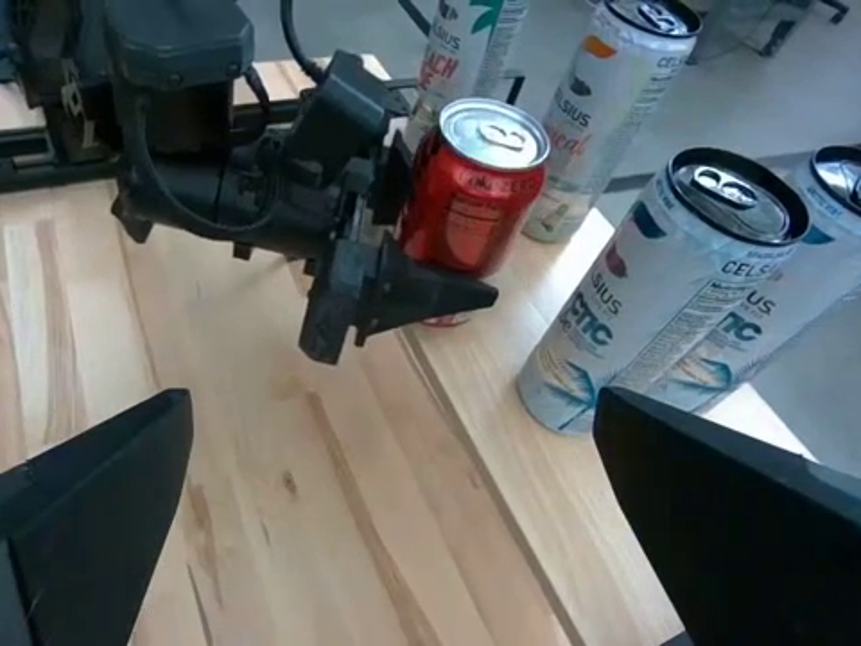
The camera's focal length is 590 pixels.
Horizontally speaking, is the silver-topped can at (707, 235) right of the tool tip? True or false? True.
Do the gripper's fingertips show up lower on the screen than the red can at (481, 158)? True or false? True.
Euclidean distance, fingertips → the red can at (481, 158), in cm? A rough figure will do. 19 cm.
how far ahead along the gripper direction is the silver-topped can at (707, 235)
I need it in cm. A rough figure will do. 11 cm.
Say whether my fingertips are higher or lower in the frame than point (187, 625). Higher.
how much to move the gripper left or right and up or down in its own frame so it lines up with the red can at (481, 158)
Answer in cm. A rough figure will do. 5 cm to the right and 3 cm up.
